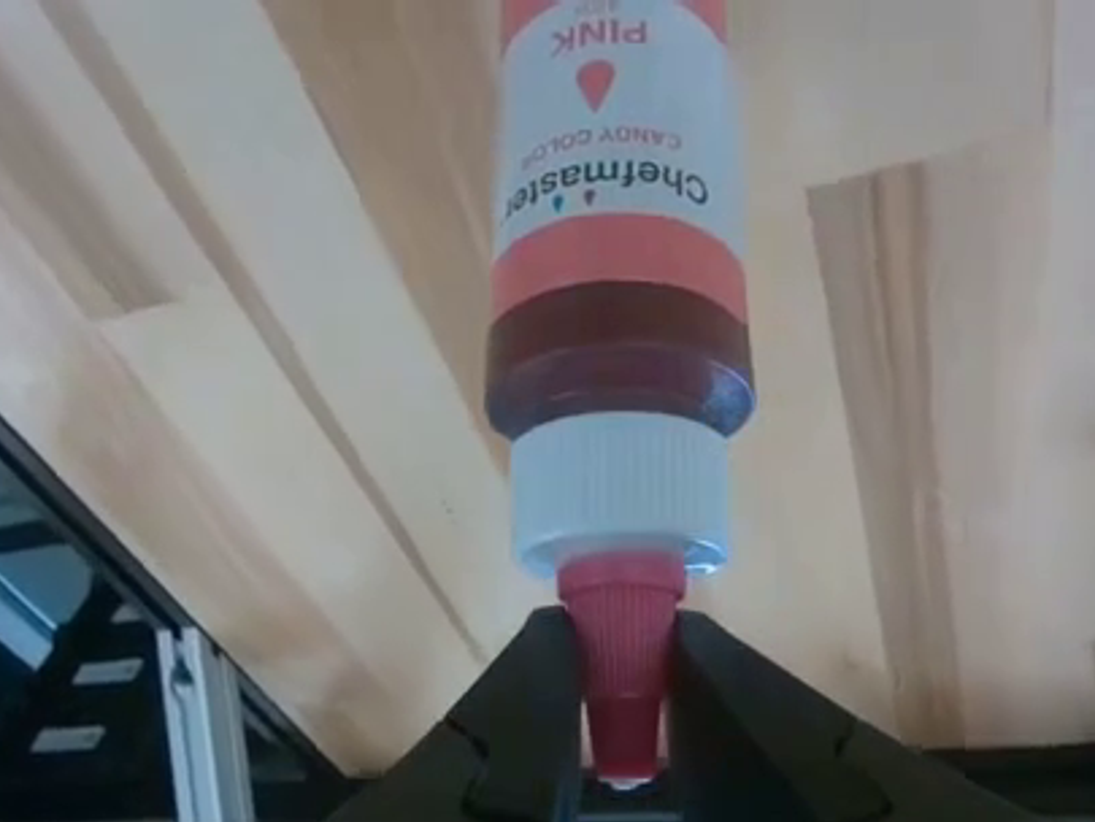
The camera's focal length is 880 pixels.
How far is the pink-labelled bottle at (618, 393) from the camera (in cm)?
11.0
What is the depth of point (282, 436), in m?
0.25
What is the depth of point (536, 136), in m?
0.11
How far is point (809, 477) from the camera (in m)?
0.23
